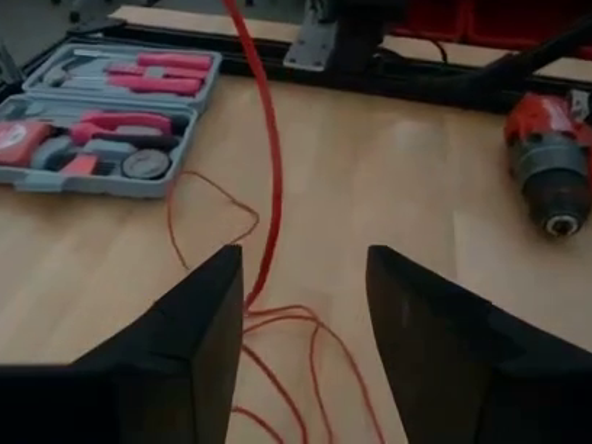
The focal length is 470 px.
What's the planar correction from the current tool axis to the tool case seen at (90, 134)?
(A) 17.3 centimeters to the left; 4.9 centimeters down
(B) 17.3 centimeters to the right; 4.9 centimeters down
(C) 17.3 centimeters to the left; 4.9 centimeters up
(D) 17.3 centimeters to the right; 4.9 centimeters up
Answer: A
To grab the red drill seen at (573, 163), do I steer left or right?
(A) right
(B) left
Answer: A
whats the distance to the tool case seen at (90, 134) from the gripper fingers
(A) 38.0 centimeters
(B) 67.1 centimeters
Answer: A
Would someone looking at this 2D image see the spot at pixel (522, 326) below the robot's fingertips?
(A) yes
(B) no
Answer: A
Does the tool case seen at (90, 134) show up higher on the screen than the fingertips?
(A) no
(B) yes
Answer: B
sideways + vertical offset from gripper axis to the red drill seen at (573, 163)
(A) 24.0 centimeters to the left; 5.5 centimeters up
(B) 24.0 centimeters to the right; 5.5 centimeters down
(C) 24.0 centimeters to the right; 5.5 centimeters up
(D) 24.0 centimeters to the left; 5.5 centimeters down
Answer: B
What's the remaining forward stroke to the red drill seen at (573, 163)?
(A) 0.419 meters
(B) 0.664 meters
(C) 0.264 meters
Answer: C
